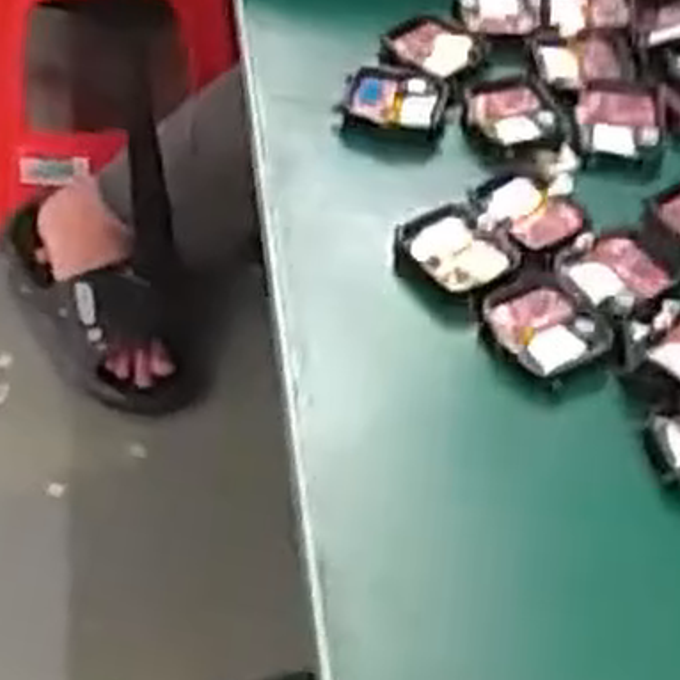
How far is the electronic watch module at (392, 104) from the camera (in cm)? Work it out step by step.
Edge pixels: (343, 92), (447, 114)
Actual span ≈ 4.7 cm
Apparent span = √((447 − 343)² + (114 − 92)²) = 106 px
Focal length ≈ 1380 px
Depth = focal length × actual span / apparent span = 1380 × 4.7 / 106 = 61.2 cm
